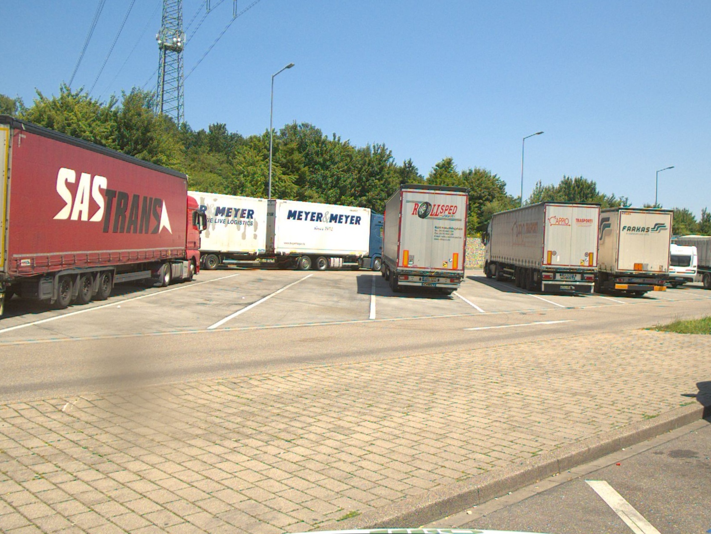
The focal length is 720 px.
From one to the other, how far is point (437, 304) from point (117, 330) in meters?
12.0

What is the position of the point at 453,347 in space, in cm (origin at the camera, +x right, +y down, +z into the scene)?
(171, 134, 1252)

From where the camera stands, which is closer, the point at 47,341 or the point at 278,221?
the point at 47,341

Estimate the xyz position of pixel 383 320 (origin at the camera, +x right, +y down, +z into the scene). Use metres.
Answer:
(0.72, 1.33, 18.62)

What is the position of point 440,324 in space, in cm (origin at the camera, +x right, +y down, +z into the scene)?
(206, 133, 1729)

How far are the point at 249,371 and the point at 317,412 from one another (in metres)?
2.98

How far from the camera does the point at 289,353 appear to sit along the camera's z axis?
11424 millimetres

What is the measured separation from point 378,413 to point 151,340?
7.89 metres

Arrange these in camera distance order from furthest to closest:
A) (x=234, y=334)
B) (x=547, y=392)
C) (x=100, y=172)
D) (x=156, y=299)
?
(x=156, y=299), (x=100, y=172), (x=234, y=334), (x=547, y=392)

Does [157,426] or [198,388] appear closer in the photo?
[157,426]

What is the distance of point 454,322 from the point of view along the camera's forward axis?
17.9 m

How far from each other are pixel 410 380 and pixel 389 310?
13154 mm

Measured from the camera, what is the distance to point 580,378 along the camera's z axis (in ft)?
28.8

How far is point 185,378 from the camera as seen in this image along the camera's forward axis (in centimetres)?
885

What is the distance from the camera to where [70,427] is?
5886mm

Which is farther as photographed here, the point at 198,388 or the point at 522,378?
the point at 522,378

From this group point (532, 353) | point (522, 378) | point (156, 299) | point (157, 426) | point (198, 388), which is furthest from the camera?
point (156, 299)

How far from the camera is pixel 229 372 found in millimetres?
9502

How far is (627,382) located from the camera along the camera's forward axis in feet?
28.2

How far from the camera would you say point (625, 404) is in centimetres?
734

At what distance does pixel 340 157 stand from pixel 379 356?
49.1 metres

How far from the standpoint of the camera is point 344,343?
42.6 feet

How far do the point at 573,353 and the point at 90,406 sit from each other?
721 centimetres
